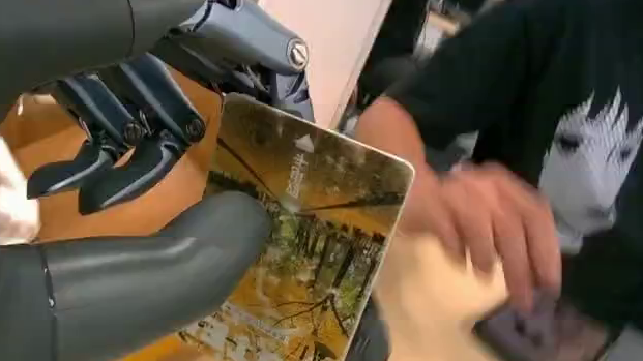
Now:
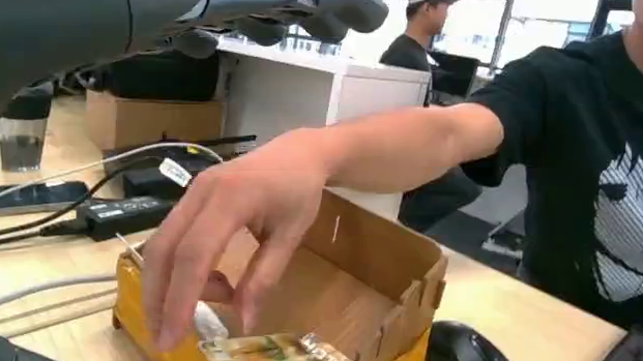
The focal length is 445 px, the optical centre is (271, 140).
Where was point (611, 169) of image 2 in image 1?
[578, 115]
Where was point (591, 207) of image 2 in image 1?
[542, 155]
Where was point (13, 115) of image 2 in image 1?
out of view
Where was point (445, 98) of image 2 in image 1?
[454, 10]
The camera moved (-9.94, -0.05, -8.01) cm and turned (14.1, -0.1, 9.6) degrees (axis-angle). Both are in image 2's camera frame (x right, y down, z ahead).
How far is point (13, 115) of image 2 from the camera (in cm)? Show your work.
Same point in image 1: out of view, so can't triangulate
Depth by eye ≈ 71.4 cm
